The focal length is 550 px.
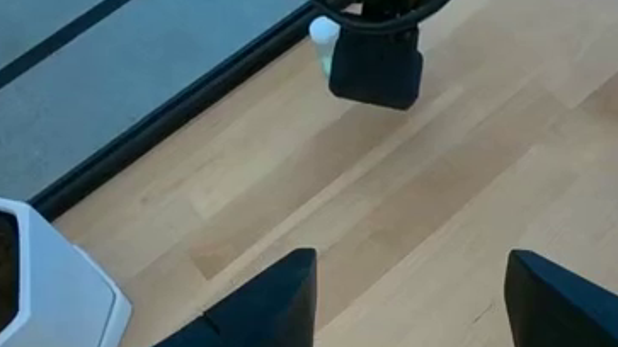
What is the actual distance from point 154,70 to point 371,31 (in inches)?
59.81

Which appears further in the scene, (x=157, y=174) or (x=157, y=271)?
(x=157, y=174)

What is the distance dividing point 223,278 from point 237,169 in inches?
4.05

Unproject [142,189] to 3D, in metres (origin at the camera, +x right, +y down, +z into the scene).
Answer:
(-0.153, 0.015, 0.525)

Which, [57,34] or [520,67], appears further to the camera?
[57,34]

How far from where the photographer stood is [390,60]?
374mm

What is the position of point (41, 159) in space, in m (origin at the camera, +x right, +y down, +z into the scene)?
(-0.782, -0.041, 1.696)

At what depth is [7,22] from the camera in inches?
78.94

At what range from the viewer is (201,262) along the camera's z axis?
480mm

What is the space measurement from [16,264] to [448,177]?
1.080ft

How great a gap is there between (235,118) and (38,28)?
171.6 cm

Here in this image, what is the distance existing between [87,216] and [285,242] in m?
0.189

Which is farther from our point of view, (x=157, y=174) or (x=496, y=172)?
(x=157, y=174)

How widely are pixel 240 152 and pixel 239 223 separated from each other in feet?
0.236

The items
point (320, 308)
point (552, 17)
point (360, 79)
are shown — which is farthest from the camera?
point (552, 17)

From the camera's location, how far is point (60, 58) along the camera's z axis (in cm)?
187.9

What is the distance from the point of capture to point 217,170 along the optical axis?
0.519 m

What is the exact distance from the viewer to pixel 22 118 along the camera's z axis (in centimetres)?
178.8

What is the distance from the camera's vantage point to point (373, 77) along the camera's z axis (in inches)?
14.55

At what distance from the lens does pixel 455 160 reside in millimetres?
477

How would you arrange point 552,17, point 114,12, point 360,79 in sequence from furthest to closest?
point 114,12, point 552,17, point 360,79

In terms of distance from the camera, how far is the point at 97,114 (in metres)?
1.733

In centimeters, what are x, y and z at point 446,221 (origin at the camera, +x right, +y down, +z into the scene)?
(11.6, 4.1, 45.3)
